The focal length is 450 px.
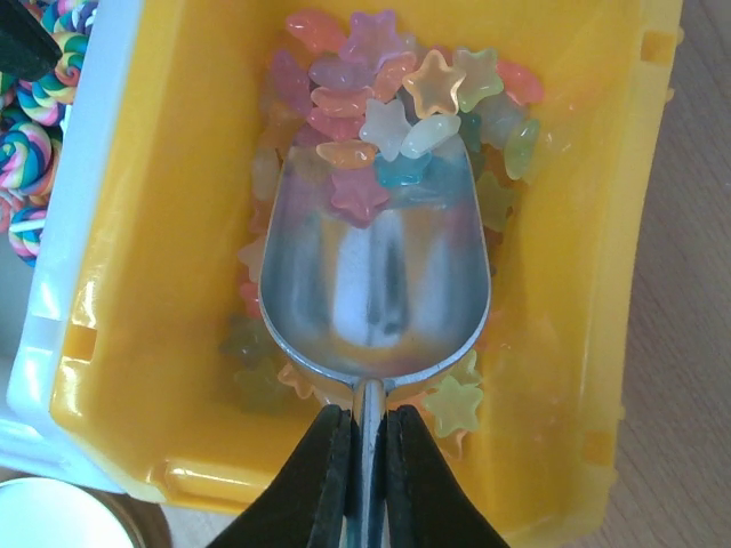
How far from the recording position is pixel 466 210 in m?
0.126

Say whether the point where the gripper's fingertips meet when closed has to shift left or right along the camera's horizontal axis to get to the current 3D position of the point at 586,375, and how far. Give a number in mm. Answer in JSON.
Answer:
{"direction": "right", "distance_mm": 46}

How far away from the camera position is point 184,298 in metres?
0.128

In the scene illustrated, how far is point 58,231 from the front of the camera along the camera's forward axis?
9.9 centimetres

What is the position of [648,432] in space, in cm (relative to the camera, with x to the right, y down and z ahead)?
(10.7, 6.0, 16.8)

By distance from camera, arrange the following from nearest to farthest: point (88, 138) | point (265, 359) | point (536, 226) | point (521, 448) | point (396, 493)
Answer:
point (396, 493)
point (88, 138)
point (521, 448)
point (536, 226)
point (265, 359)

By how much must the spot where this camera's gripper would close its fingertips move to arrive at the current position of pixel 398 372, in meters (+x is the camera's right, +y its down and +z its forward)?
(0.006, -0.012, 0.004)

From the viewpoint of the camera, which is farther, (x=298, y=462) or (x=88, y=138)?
(x=88, y=138)

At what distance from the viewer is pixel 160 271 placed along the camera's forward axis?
11.2 centimetres

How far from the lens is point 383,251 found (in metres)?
0.122

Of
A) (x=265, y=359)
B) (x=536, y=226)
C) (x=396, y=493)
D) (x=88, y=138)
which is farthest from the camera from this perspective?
(x=265, y=359)

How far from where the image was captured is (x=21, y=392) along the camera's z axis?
97mm

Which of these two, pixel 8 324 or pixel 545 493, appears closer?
pixel 545 493

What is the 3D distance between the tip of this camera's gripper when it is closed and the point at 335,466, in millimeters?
26

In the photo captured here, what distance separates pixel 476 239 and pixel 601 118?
42 mm

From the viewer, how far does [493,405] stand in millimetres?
151

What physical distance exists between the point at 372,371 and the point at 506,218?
8.8 centimetres

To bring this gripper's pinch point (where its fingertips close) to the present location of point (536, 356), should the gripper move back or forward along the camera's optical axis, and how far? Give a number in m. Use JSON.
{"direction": "forward", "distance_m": 0.028}

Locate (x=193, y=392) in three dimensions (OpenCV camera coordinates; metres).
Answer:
(-0.056, 0.039, 0.145)

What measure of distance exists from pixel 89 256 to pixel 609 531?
19.5 centimetres

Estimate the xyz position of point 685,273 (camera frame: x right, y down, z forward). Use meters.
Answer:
(0.123, 0.000, 0.170)

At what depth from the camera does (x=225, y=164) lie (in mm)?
135

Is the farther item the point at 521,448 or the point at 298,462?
the point at 521,448

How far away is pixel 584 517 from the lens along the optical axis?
0.093m

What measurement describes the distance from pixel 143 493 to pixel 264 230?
90 mm

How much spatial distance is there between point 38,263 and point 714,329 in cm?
21.9

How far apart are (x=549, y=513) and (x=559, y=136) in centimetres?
10.4
